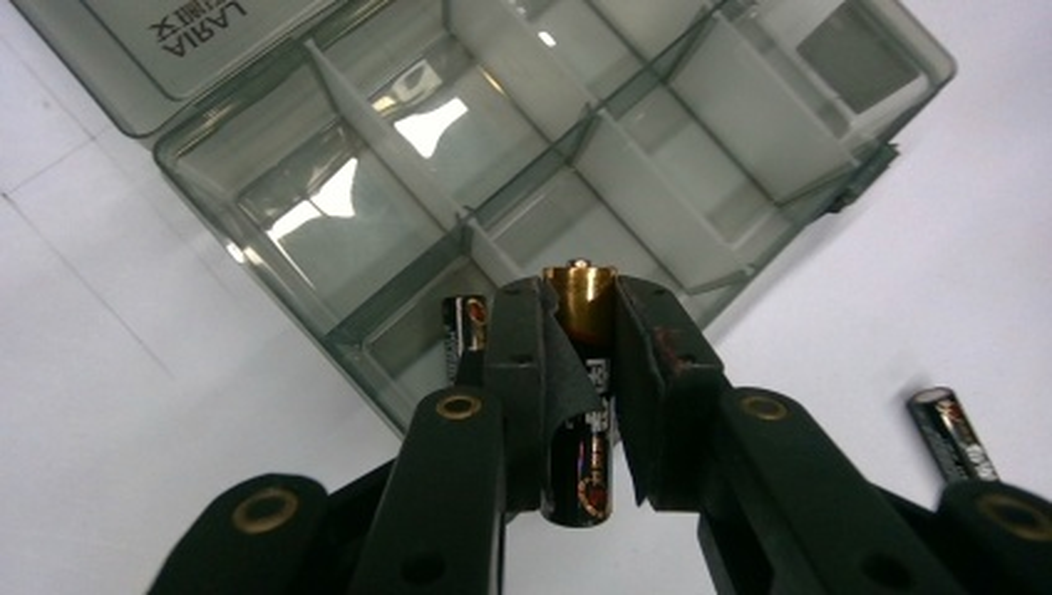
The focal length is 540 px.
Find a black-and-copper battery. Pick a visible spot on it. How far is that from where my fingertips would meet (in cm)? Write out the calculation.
Where the fingertips would meet: at (572, 333), depth: about 11.4 cm
Black-and-copper battery: at (958, 452), depth: about 18.3 cm
Forward = object depth - fingertip depth = 18.3 - 11.4 = 6.9 cm
Right of the fingertips: about 13.9 cm
Down from the fingertips: about 4.5 cm
Total distance = sqrt(forward^2 + right^2 + down^2) = sqrt(6.9^2 + 13.9^2 + 4.5^2) = 16.2 cm
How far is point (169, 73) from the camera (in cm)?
15.4
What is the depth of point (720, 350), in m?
0.19
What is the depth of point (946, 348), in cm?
20.1
